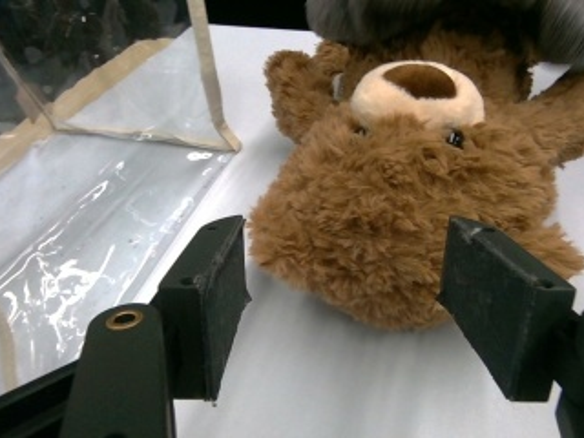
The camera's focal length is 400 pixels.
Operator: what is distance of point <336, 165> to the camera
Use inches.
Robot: ~7.4 in.
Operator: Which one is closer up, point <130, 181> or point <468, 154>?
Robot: Point <468, 154>.
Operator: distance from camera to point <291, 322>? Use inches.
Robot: ~9.1 in.
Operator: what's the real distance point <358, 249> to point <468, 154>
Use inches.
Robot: ~2.6 in.
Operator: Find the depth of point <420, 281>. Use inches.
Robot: ~6.8 in.
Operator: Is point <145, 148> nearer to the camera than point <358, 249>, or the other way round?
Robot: Point <358, 249>.
